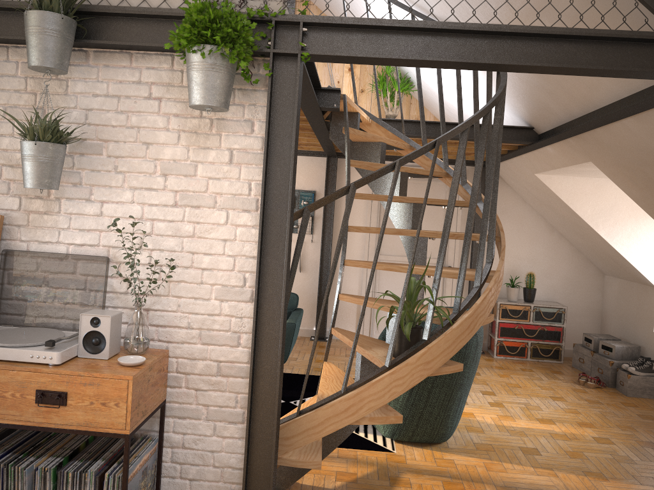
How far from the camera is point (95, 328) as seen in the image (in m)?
2.41

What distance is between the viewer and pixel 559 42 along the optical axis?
2513 mm

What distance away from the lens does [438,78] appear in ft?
14.8

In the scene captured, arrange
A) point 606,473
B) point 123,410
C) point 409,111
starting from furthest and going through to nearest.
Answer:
point 409,111
point 606,473
point 123,410

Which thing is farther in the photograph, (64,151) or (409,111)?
(409,111)

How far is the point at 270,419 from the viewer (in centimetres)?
261

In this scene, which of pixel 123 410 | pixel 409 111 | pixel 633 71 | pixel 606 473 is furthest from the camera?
pixel 409 111

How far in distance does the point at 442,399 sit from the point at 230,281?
2111 mm

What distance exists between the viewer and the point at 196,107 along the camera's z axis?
246cm

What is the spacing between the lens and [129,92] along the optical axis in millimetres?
2662

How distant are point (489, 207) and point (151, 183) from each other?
187 cm

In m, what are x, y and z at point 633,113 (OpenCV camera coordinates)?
(1.81, -0.63, 3.34)

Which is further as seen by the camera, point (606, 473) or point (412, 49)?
point (606, 473)

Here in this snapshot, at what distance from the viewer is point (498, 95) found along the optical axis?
3255mm

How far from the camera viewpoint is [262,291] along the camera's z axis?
260cm

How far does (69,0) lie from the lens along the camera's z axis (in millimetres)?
2514

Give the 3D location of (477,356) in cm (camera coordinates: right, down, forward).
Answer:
(109, 98, 410)

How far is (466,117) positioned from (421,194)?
138 centimetres

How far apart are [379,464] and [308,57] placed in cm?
268

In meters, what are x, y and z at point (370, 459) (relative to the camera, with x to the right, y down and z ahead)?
(0.29, 1.61, 3.83)

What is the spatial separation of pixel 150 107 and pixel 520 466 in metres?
3.32

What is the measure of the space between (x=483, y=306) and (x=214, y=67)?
6.22ft

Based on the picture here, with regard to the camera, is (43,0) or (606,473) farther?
(606,473)
